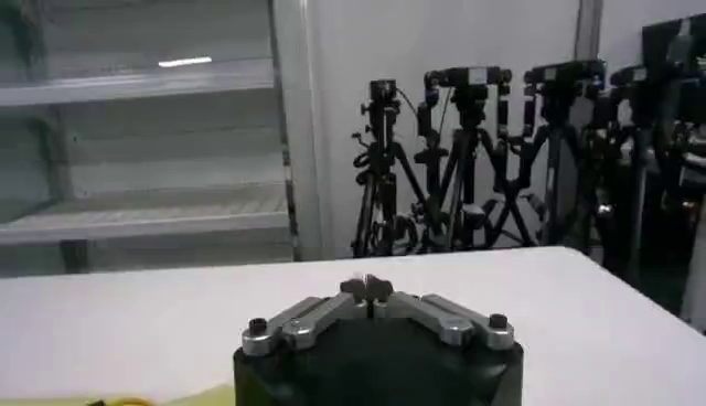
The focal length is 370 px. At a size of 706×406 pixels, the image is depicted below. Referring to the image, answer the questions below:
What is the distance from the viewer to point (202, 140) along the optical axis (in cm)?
129.5

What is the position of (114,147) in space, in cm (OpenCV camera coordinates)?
(-87.6, -22.6, 130.4)

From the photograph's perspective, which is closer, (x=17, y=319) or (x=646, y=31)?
(x=17, y=319)

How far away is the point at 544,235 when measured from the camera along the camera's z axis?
3.443ft

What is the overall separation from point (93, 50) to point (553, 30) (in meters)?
1.705

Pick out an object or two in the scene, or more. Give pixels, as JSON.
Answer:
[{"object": "shirt", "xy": [132, 399]}]

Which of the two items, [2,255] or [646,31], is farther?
[646,31]

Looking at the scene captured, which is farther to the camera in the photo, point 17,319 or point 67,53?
point 67,53

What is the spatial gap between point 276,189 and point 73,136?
2.555 feet

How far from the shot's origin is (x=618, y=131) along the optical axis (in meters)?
1.152

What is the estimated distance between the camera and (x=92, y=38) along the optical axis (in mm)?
1247

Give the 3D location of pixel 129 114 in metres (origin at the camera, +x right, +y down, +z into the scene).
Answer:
(-0.802, -0.337, 1.275)

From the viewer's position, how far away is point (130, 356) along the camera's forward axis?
0.349m

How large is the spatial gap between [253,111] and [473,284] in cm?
106.1

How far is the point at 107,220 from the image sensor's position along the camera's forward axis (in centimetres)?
103.4

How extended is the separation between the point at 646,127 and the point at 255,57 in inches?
50.03

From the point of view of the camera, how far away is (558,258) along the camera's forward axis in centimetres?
49.3

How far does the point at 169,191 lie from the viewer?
1.296 metres
